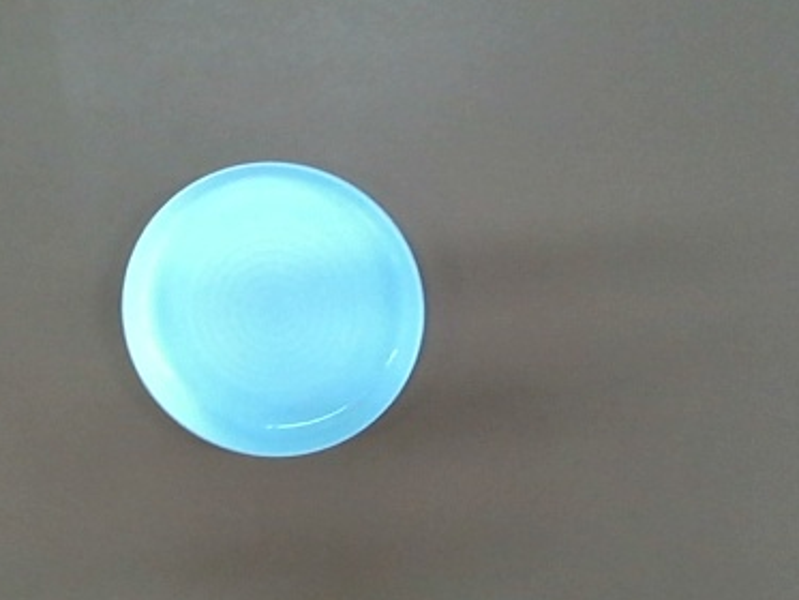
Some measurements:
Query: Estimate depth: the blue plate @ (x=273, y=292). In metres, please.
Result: 0.516 metres.
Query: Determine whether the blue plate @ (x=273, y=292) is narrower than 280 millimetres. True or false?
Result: True.
